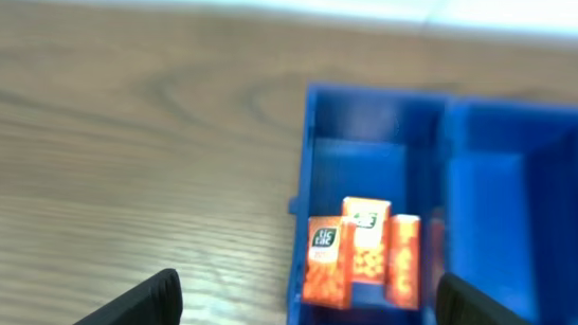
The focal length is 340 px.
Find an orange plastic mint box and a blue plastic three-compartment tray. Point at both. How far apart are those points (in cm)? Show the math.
Orange plastic mint box: at (404, 239), depth: about 25.6 cm
Blue plastic three-compartment tray: at (528, 169), depth: about 28.7 cm
Gap across the image: about 12.5 cm
Depth gap = 28.7 - 25.6 = 3.1 cm
Total distance = sqrt(gap across the image^2 + depth gap^2) = sqrt(12.5^2 + 3.1^2) = 12.9 cm
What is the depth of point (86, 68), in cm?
32.5
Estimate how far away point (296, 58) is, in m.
0.336
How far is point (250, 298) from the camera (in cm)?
26.9
